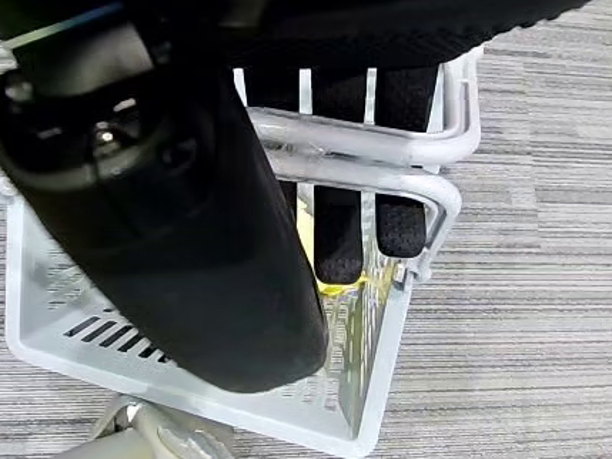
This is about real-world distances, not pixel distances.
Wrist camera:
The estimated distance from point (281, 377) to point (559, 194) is 28.0 in.
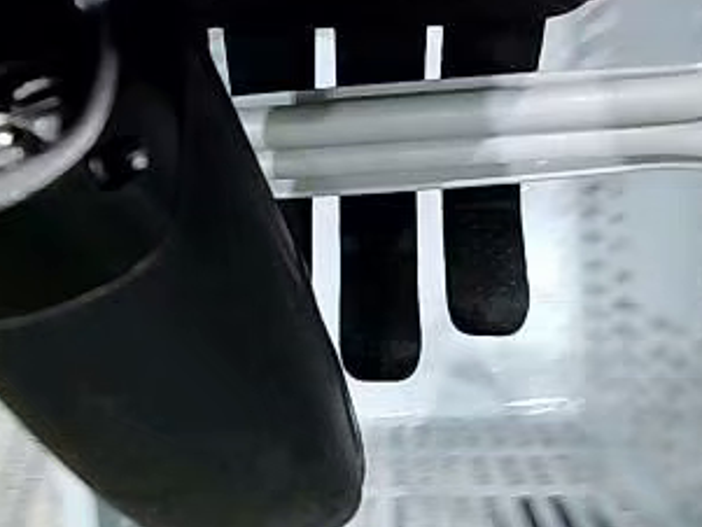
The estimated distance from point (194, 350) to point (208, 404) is 0.3 in.
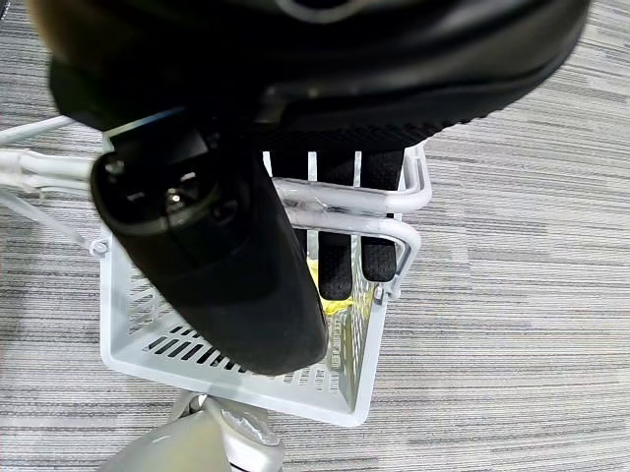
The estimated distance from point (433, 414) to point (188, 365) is 20.9 in.
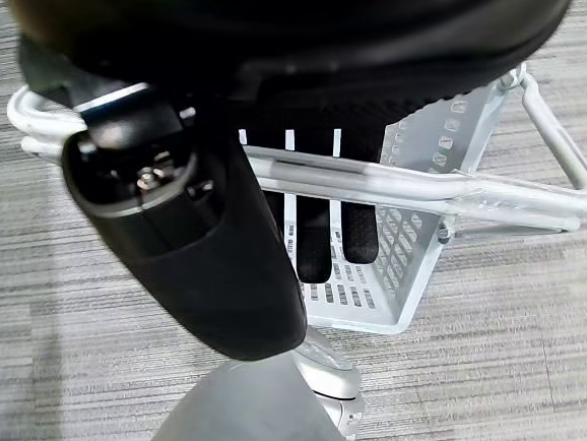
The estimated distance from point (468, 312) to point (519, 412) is 7.8 in.
